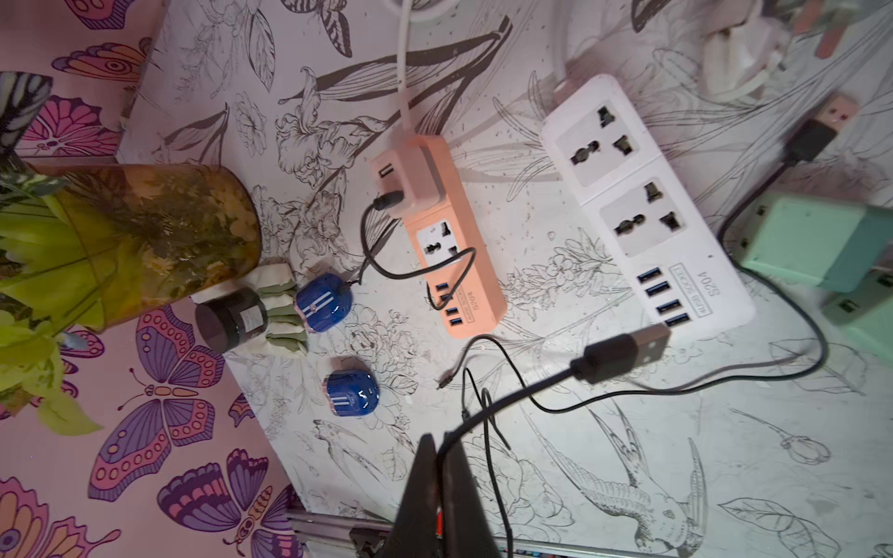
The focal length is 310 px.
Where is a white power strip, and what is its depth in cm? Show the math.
Location: (603, 149)
Edges: (569, 97), (717, 333)
Apparent size = √((717 − 569)² + (333 − 97)²) = 279 px
Physical size ≈ 15.8 cm
Depth = focal length × physical size ÷ apparent size = 310 × 15.8 ÷ 279 = 17.6 cm
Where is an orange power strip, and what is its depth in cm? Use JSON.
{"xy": [442, 229], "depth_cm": 25.4}
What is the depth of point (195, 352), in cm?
63.0
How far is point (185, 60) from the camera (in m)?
0.391
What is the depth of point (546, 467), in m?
0.312
